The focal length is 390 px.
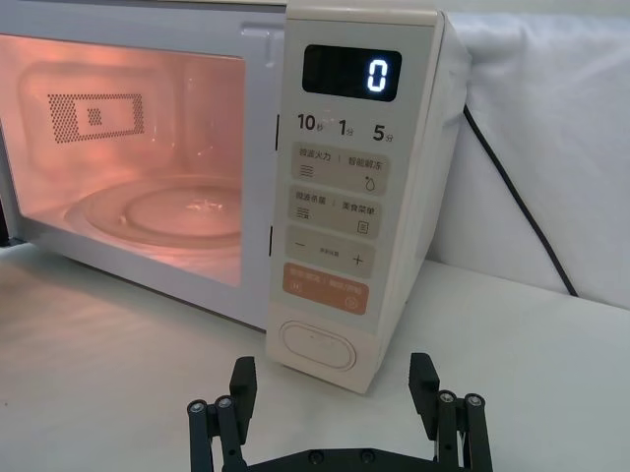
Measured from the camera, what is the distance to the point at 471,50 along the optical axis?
420mm

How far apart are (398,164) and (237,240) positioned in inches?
9.12

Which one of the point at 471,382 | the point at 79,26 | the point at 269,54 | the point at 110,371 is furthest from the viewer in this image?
the point at 471,382

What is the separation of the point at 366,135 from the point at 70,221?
0.360 metres

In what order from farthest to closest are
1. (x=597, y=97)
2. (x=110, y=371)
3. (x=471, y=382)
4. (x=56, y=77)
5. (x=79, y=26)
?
(x=56, y=77)
(x=597, y=97)
(x=471, y=382)
(x=110, y=371)
(x=79, y=26)

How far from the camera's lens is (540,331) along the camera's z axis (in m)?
0.393

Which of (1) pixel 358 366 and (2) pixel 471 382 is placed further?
(2) pixel 471 382

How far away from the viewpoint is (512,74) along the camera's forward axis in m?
0.412

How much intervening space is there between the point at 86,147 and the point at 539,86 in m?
0.535

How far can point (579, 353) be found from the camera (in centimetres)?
36.2

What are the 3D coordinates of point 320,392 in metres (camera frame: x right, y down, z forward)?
(0.001, 0.112, 0.287)

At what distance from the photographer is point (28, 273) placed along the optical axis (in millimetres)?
405

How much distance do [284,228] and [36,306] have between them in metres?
0.269

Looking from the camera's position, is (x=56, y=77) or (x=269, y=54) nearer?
(x=269, y=54)

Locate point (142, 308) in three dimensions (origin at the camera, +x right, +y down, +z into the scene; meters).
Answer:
(-0.167, 0.063, 0.366)

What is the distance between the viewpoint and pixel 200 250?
379 millimetres

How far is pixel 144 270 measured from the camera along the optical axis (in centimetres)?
36.3

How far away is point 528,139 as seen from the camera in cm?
42.8

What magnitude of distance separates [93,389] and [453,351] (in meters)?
0.291

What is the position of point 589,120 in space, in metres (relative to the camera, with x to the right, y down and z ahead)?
(0.279, -0.126, 0.395)

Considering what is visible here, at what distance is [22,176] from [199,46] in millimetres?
313

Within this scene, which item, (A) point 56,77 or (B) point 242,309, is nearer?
(B) point 242,309

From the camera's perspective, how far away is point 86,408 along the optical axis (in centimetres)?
25.3
